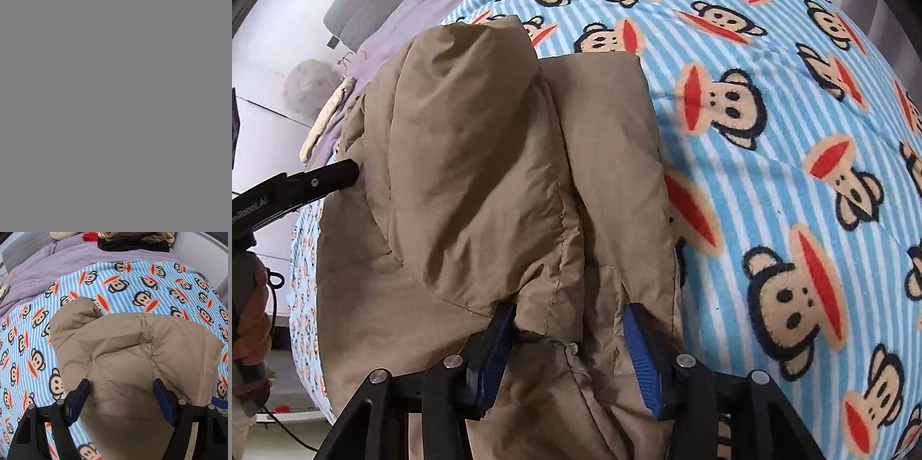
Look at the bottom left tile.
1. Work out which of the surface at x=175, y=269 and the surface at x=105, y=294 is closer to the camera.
surface at x=105, y=294
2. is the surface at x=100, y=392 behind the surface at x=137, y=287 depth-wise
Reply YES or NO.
NO
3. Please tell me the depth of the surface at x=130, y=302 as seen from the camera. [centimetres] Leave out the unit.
29.1
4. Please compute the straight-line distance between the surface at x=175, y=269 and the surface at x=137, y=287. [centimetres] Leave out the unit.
26.8
